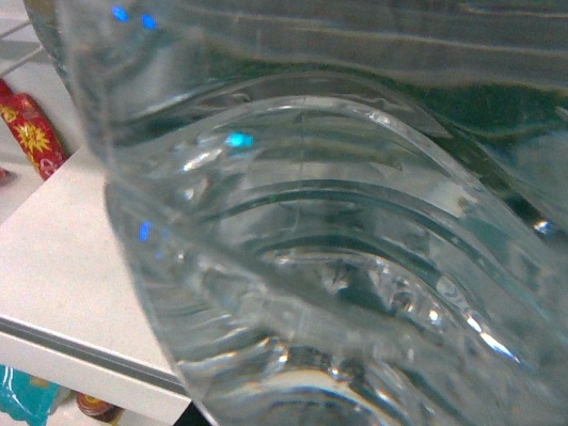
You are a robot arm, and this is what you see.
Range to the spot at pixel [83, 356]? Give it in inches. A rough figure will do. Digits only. 10
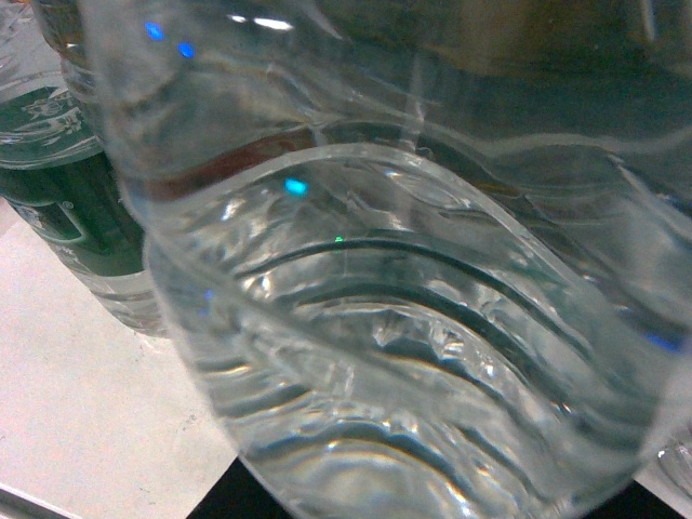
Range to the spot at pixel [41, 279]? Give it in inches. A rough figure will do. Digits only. 10
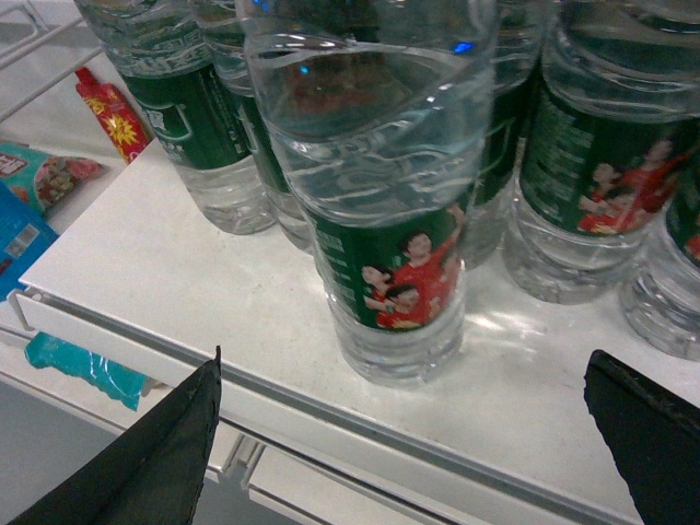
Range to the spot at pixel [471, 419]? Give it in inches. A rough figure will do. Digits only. 8
